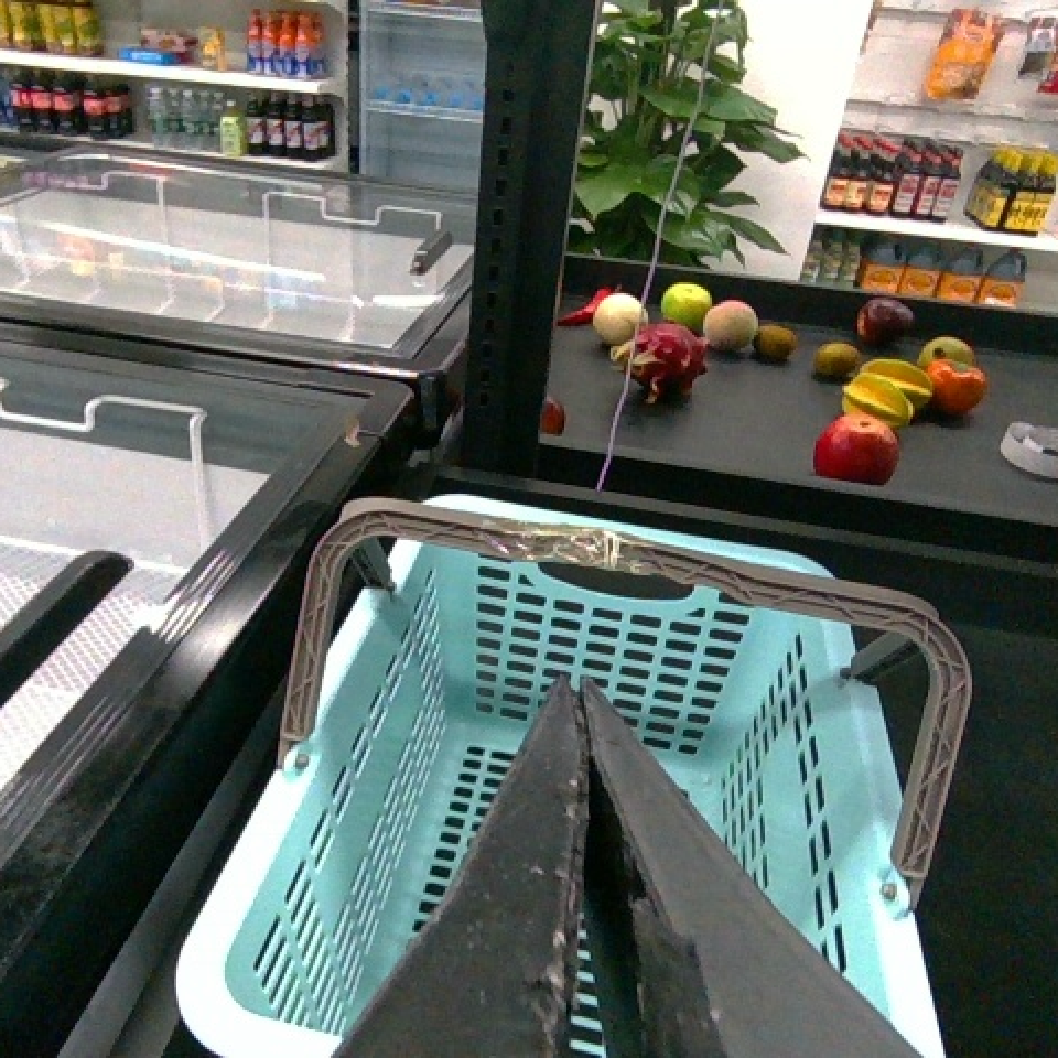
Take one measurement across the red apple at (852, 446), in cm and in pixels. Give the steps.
True size ≈ 9.3 cm
Edges: (817, 441), (898, 453)
Size in the image = √((898 − 817)² + (453 − 441)²) = 82 px
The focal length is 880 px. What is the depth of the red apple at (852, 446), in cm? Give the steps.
Distance = focal length × true size ÷ size in the image = 880 × 9.3 ÷ 82 = 99.8 cm
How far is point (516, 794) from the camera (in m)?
0.077
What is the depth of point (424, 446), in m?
0.917
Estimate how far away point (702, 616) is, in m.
0.629
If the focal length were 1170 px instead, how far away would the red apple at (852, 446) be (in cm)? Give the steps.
Distance = focal length × true size ÷ size in the image = 1170 × 9.3 ÷ 82 = 132.7 cm
